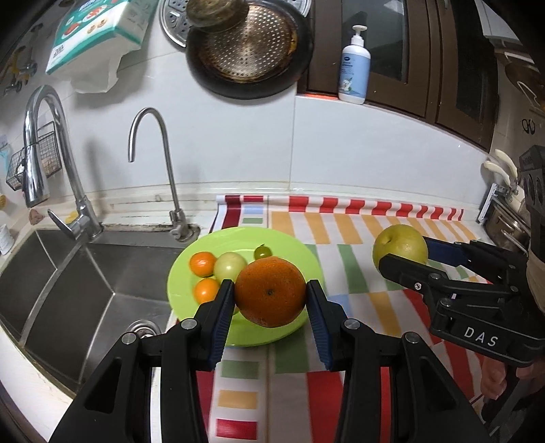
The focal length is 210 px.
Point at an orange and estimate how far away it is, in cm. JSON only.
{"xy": [269, 288], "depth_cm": 10.3}
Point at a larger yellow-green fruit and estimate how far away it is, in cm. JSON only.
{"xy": [402, 240], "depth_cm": 13.5}
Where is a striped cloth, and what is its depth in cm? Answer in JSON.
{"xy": [275, 393], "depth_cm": 17.1}
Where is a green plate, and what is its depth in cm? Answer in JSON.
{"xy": [243, 239], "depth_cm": 35.7}
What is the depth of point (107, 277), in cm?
44.0
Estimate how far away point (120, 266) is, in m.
0.413
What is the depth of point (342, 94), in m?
0.343
